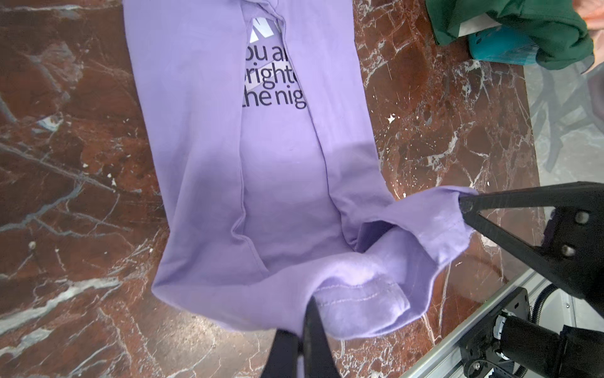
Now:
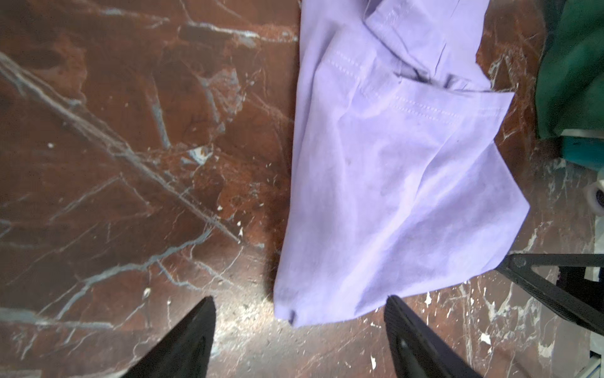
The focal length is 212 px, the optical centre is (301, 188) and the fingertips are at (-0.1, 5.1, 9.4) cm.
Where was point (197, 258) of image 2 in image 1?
[74, 210]
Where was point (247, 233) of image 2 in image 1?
[120, 183]
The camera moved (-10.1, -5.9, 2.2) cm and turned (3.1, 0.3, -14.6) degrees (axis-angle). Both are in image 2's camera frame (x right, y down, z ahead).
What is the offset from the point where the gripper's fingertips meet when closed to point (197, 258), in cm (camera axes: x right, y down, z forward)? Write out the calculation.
Same point in image 1: (74, 210)
Lens distortion: small
With the camera's turn undone = (74, 210) rotated by (-3.1, -0.3, 14.6) degrees = (72, 163)
Parallax in x = 72 - 197 = -125 px
Pixels from centre = 72 - 301 = -229 px
Depth = (focal length · move right - pixels from centre · move ahead) / parallax = (212 · (-10.1) - (-229) · 2.2) / (-125) = (-2141.2 - (-503.8)) / (-125) = -1637.4 / (-125) = 13.1 cm
Right of the camera ≈ -6.4 cm
Down from the camera ≈ 4.0 cm
Offset = (right, down, depth) - fingertips = (-6.4, 4.0, 13.1) - (-0.1, 5.1, 9.4) = (-6.3, -1.1, 3.7) cm
Between the fingers? no
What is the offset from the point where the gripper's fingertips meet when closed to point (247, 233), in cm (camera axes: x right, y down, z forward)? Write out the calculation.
Same point in image 1: (120, 183)
Lens distortion: small
With the camera's turn undone = (120, 183) rotated by (-3.1, -0.3, 14.6) degrees = (125, 149)
Parallax in x = 125 - 247 = -122 px
Pixels from centre = 125 - 301 = -176 px
Depth = (focal length · move right - pixels from centre · move ahead) / parallax = (212 · (-10.1) - (-176) · 2.2) / (-122) = (-2141.2 - (-387.2)) / (-122) = -1754 / (-122) = 14.4 cm
Right of the camera = (x - centre x) · depth / focal length = (247 - 301) · 14.4 / 212 = -3.7 cm
Down from the camera = (y - centre y) · depth / focal length = (233 - 188) · 14.4 / 212 = 3.1 cm
Offset = (right, down, depth) - fingertips = (-3.7, 3.1, 14.4) - (-0.1, 5.1, 9.4) = (-3.6, -2.0, 5.0) cm
Between the fingers? no
